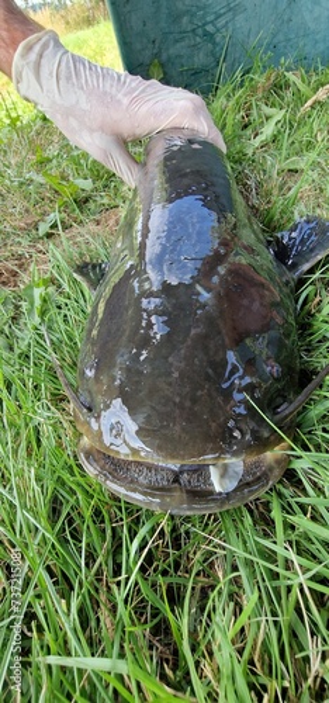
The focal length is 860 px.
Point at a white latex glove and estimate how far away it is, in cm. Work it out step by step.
Position in the image: (103, 101)
Endpoints: (13, 65), (224, 149)
Apparent span = √((224 − 13)² + (149 − 65)²) = 227 px
Real span ≈ 19.0 cm
Depth = focal length × real span ÷ apparent span = 860 × 19.0 ÷ 227 = 72.0 cm
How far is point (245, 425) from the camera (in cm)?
47.5
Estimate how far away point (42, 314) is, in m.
0.638
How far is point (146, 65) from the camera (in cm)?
90.3
